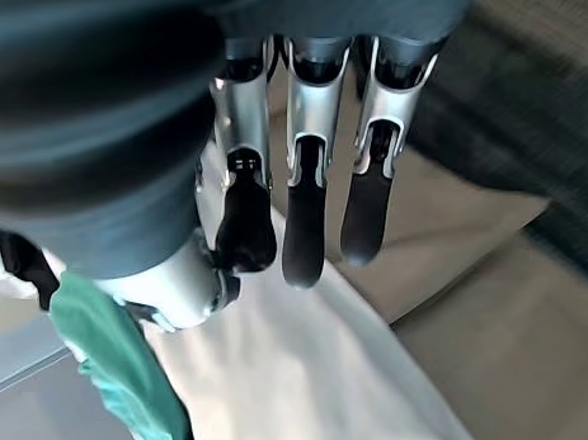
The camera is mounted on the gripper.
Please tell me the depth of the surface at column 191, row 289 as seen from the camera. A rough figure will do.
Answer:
9 cm.
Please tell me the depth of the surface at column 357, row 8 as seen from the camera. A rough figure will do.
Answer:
7 cm.
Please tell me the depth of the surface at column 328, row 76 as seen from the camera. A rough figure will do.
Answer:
13 cm.
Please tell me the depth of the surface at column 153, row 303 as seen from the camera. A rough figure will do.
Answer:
9 cm.
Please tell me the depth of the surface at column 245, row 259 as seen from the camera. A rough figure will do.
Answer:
11 cm.
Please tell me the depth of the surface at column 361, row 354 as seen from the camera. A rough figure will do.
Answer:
29 cm.
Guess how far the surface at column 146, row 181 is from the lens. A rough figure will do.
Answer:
6 cm.
